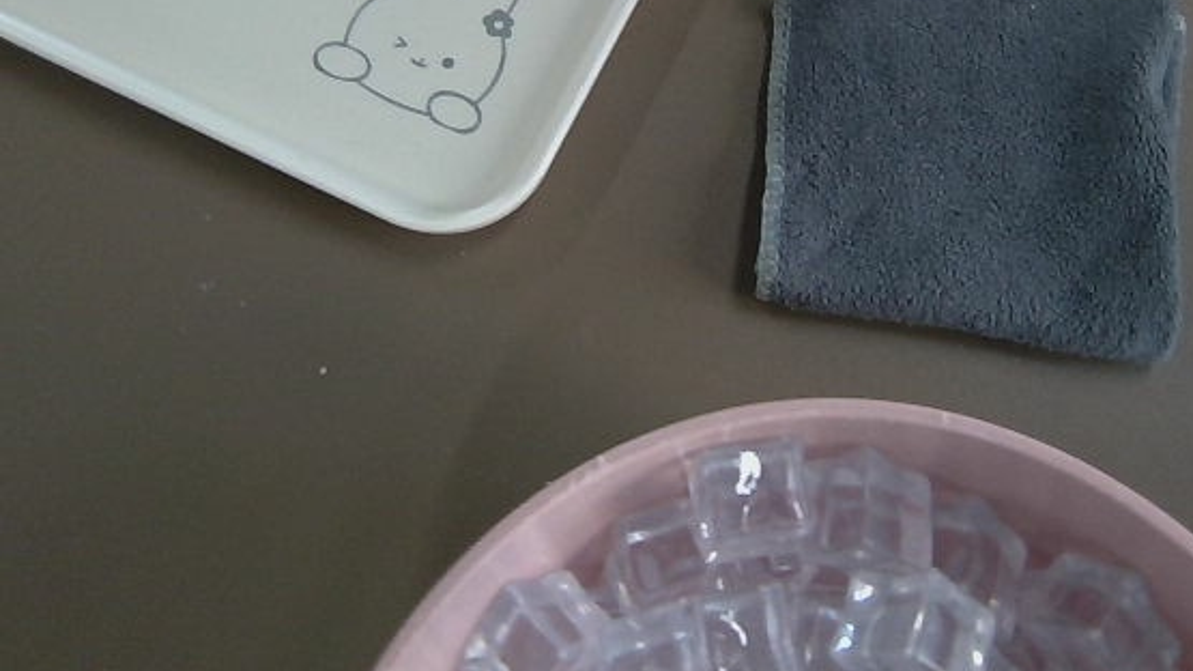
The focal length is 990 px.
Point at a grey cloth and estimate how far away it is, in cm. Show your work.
Pixel: (972, 143)
Opposite edges: (767, 151), (1175, 163)
Apparent size = √((1175 - 767)² + (163 - 151)²) = 408 px
Physical size ≈ 12.0 cm
Distance from the camera = focal length × physical size / apparent size = 990 × 12.0 / 408 = 29.1 cm
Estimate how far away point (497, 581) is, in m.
0.193
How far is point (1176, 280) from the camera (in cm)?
28.3
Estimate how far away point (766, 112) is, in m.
0.319
